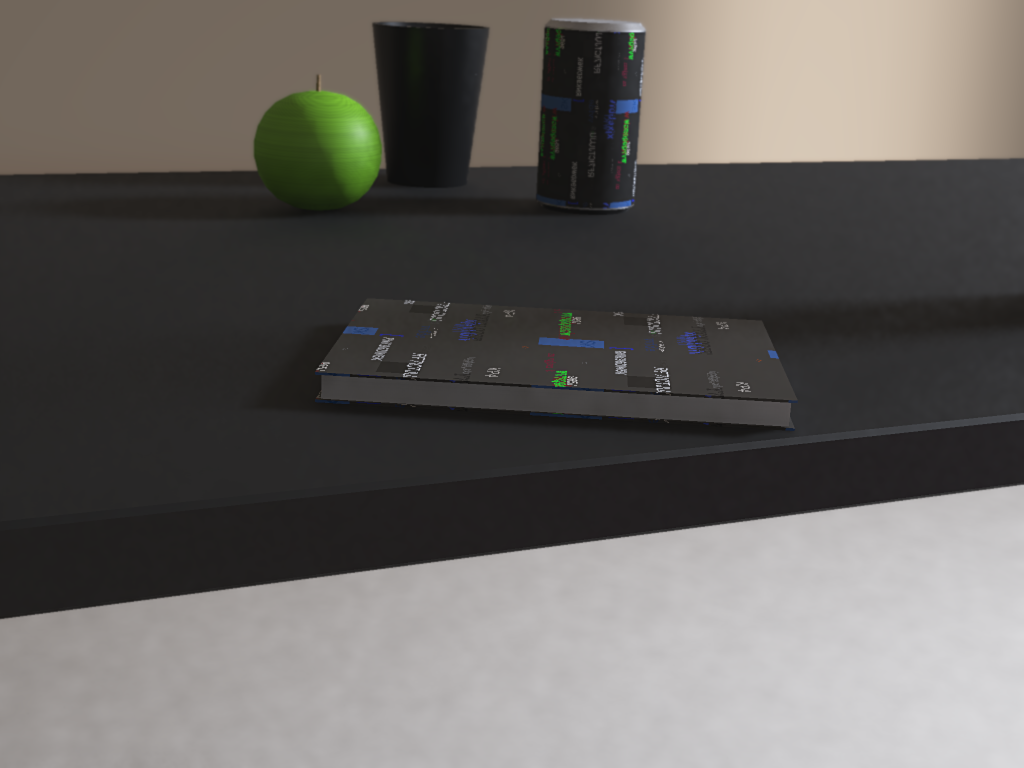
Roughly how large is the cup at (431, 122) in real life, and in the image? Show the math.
True size ~ 11.4 cm
Endpoints: (431, 23), (431, 187)
Size in the image = 187 - 23 = 164 px
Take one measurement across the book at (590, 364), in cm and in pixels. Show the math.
True size ~ 17.3 cm
Endpoints: (331, 349), (786, 376)
Size in the image = sqrt((786 - 331)**2 + (376 - 349)**2) = 456 px
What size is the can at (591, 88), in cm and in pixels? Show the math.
True size ~ 12.3 cm
Endpoints: (584, 214), (595, 19)
Size in the image = sqrt((595 - 584)**2 + (214 - 19)**2) = 195 px
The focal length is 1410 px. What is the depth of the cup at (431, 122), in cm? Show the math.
Depth = focal length * true size / size in the image = 1410 * 11.4 / 164 = 98.0 cm
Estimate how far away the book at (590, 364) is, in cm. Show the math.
Depth = focal length * true size / size in the image = 1410 * 17.3 / 456 = 53.5 cm
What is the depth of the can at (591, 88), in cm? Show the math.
Depth = focal length * true size / size in the image = 1410 * 12.3 / 195 = 88.9 cm
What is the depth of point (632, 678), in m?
2.173
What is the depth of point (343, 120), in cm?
85.7
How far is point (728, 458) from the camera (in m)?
0.487
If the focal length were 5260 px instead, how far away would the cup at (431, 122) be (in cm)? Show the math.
Depth = focal length * true size / size in the image = 5260 * 11.4 / 164 = 365.6 cm
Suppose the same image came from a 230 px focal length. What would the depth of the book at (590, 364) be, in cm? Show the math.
Depth = focal length * true size / size in the image = 230 * 17.3 / 456 = 8.7 cm
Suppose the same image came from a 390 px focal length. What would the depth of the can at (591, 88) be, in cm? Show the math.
Depth = focal length * true size / size in the image = 390 * 12.3 / 195 = 24.6 cm
